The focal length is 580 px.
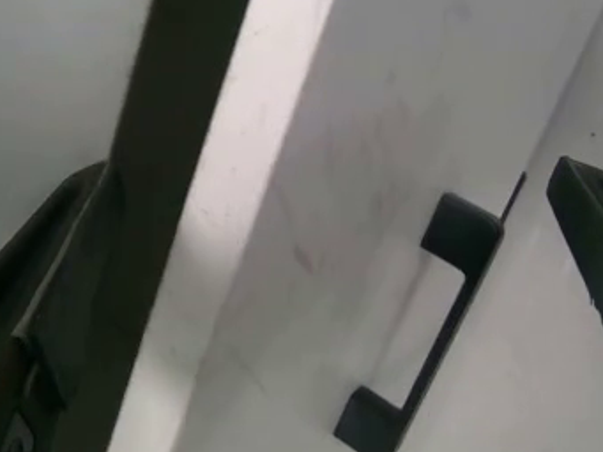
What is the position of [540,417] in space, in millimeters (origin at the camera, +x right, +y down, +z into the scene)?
(217, 174, 538)

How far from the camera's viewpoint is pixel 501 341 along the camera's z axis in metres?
0.551

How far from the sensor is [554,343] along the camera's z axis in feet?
1.736

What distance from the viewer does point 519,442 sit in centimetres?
54.9

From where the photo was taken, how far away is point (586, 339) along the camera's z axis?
517 millimetres

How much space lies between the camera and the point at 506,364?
0.552m

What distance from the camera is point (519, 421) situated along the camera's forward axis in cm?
54.8

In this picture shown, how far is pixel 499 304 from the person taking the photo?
0.549 m

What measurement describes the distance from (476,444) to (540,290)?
163 mm

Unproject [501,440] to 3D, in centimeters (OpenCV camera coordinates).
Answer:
(18.8, 20.2, 55.8)

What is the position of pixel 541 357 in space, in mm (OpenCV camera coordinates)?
(218, 119, 535)

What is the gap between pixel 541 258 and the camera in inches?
21.06

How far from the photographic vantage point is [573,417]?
52.3 cm
